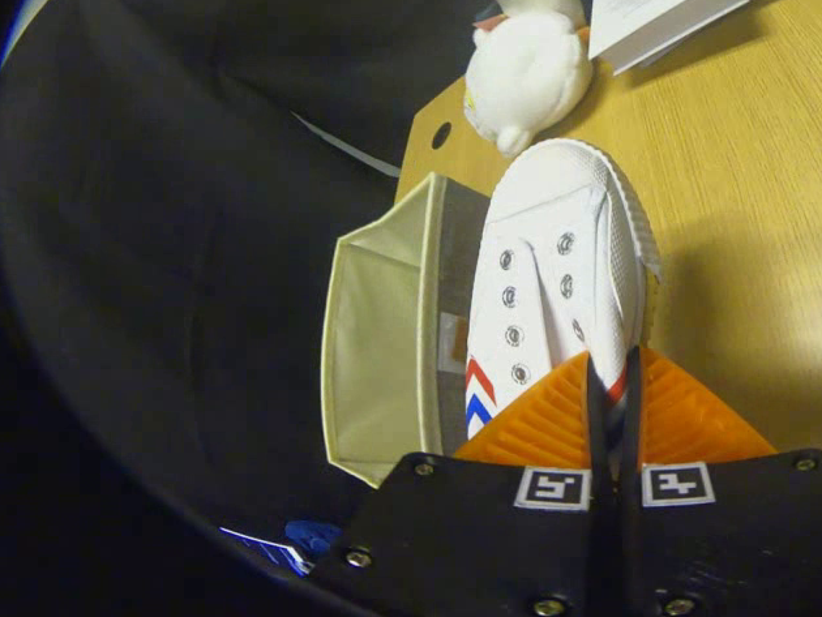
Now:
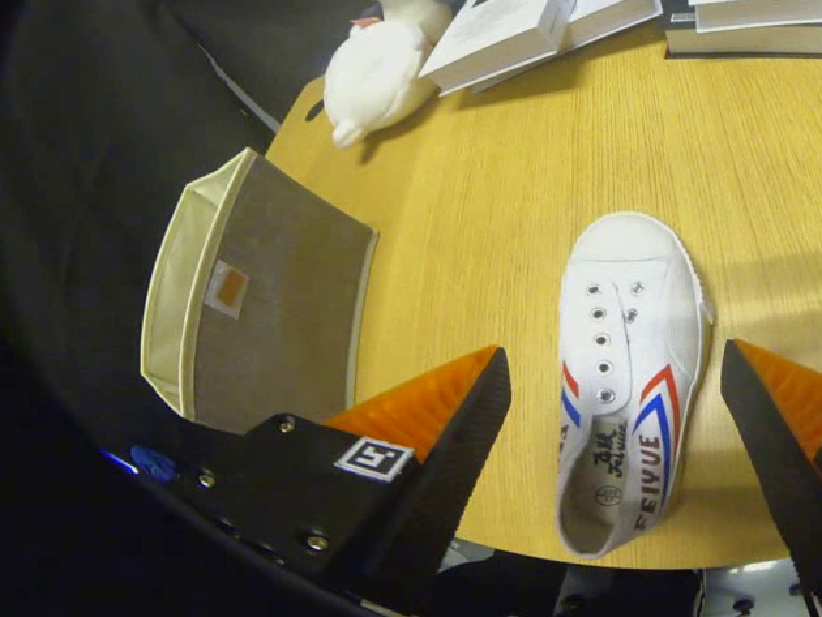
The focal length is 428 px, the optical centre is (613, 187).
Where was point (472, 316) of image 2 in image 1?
[763, 283]
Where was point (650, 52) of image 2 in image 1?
out of view
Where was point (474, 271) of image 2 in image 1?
[746, 239]
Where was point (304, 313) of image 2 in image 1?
hidden
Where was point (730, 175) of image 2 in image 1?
out of view
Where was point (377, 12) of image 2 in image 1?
[496, 12]
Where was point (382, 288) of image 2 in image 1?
hidden
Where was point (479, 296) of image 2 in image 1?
[763, 263]
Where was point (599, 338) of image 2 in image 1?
out of view
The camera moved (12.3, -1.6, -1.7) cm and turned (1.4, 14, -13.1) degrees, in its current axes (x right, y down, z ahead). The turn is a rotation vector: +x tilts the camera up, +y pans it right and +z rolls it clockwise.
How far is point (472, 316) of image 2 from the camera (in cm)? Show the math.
In image 1: (763, 283)
Lens distortion: too large to triangulate
Depth: about 30.9 cm
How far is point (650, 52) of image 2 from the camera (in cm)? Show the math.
In image 1: out of view, so can't triangulate
Depth: about 40.9 cm
